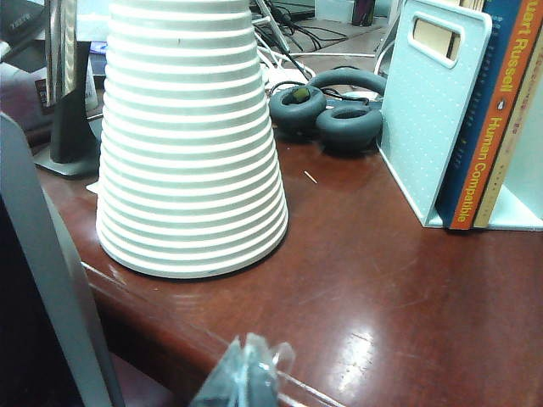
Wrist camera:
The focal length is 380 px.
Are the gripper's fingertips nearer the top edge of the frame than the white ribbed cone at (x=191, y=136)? no
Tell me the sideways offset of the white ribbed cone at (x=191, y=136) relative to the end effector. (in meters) 0.052 m left
